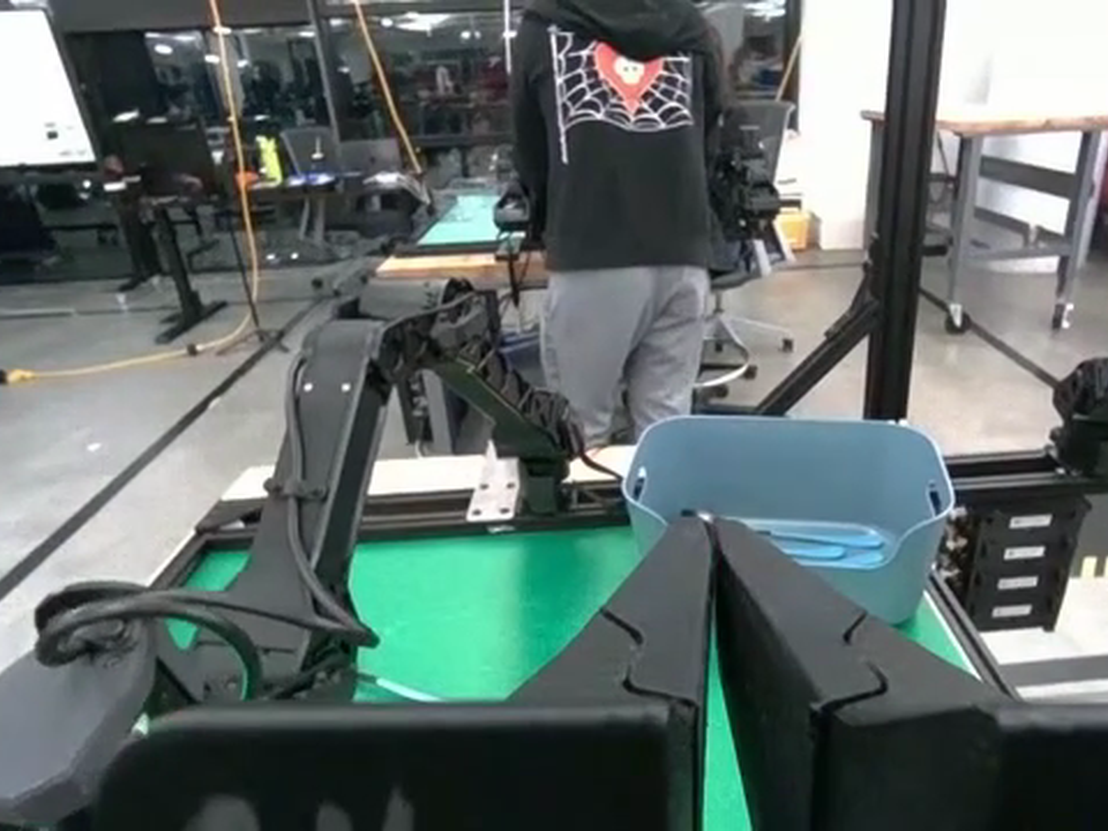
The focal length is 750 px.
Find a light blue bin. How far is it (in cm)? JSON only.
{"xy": [839, 485], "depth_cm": 74.9}
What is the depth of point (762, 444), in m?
0.749
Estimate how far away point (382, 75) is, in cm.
423.9
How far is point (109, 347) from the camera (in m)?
3.784
